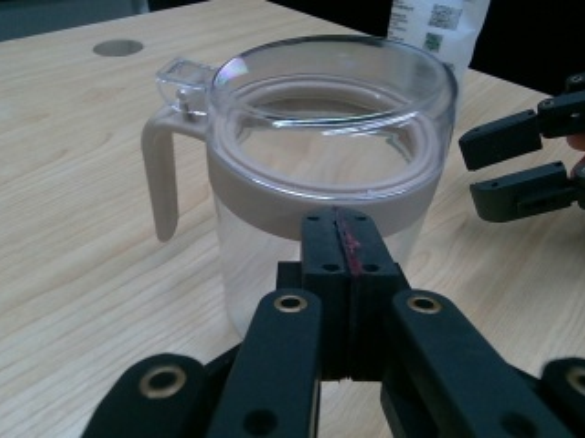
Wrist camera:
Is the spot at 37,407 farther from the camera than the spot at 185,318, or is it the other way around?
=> Probably the spot at 185,318.
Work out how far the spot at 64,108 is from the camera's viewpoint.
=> Depth: 12.4 inches.
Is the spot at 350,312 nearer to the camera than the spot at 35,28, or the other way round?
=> the spot at 350,312
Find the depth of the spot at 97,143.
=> Around 11.1 inches.
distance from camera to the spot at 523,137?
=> 8.6 inches or so.
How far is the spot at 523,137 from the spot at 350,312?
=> It's about 7.6 inches.
